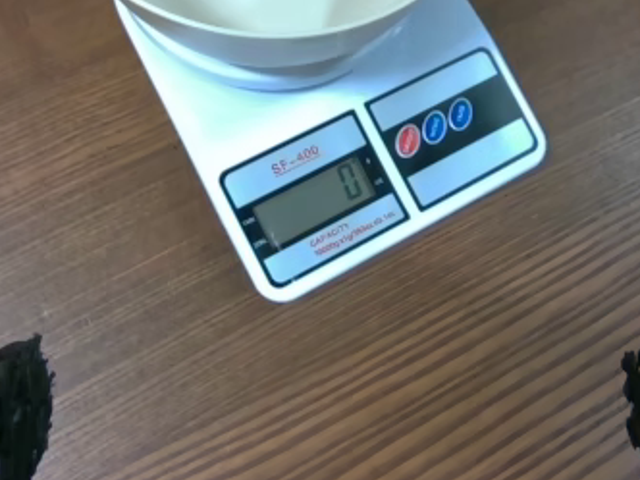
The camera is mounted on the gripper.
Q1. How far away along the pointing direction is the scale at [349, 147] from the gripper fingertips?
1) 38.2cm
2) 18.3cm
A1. 2)

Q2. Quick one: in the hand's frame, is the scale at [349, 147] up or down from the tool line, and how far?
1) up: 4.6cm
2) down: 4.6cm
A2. 2)

